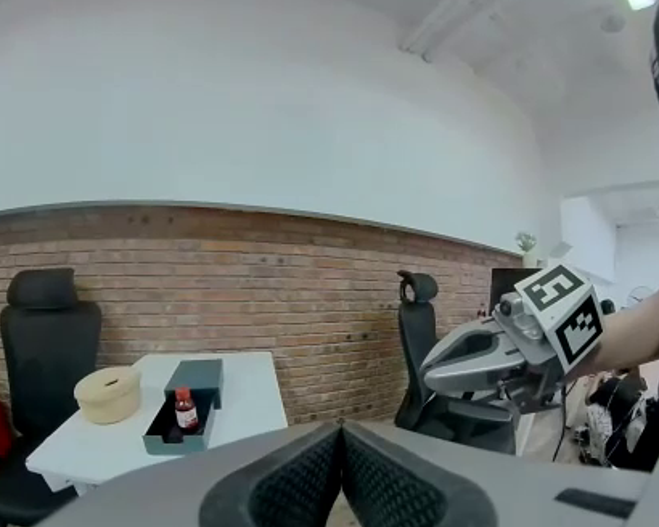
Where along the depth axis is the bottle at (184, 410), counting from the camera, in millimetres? 447 mm
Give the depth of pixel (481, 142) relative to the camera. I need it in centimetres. 173.8 cm
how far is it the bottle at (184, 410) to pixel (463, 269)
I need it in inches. 75.2 in
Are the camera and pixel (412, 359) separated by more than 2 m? no
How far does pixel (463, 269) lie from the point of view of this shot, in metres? 1.738 m
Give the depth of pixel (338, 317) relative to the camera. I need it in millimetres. 1337 mm
